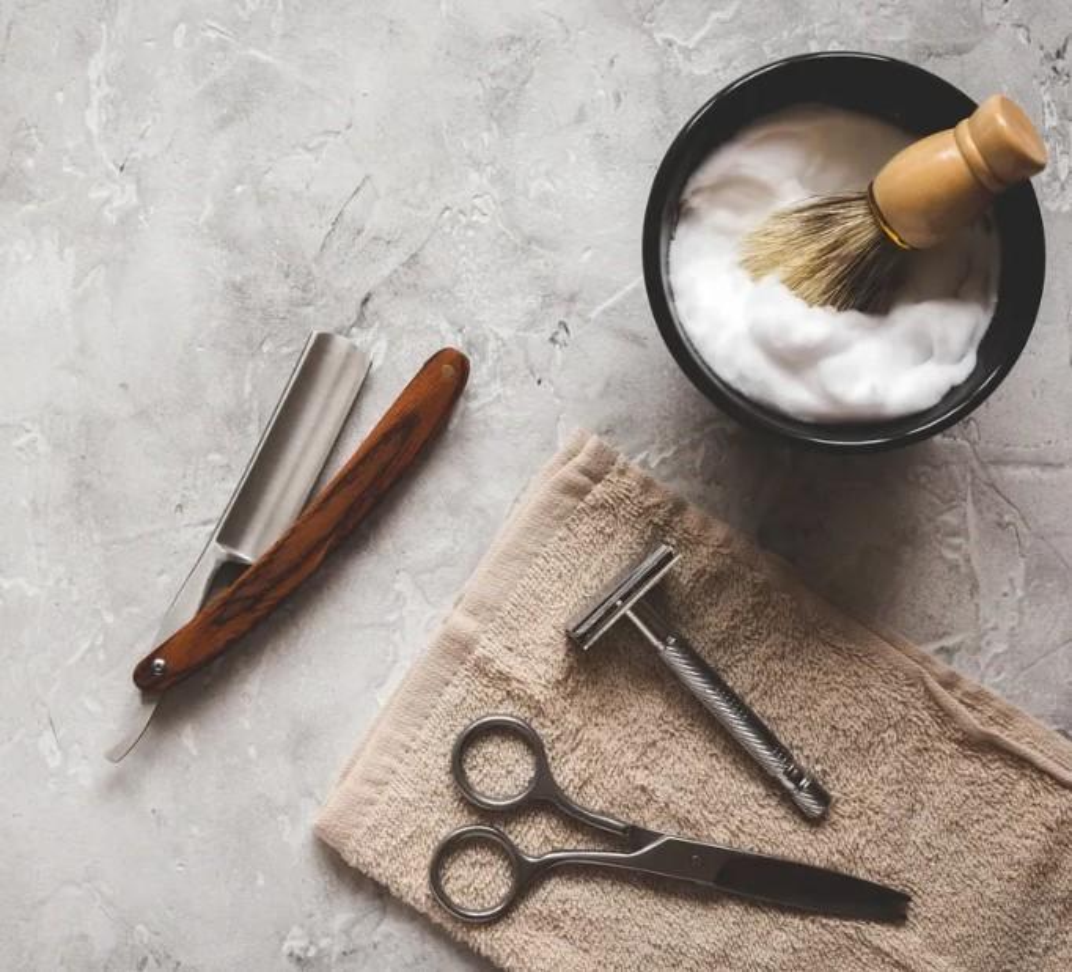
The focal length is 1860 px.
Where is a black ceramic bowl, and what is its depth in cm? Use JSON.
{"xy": [904, 112], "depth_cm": 54.9}
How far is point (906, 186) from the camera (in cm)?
51.1
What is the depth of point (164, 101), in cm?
62.6
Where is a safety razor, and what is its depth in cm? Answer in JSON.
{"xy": [695, 675], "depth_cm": 59.8}
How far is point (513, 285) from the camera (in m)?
0.617
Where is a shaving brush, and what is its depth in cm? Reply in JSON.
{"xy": [895, 211], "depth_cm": 51.8}
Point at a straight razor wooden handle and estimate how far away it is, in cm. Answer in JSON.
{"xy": [316, 524], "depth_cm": 60.6}
